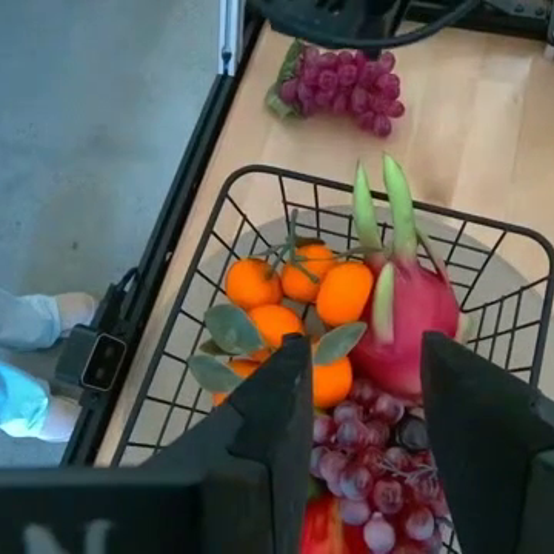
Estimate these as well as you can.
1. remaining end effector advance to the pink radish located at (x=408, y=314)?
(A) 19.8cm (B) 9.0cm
(A)
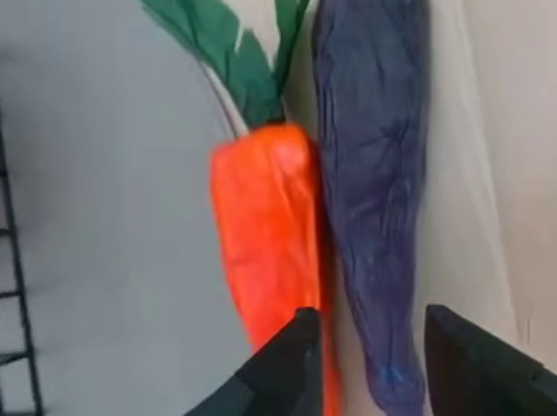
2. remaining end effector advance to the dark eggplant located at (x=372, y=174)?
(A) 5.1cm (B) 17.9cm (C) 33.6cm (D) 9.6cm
(A)
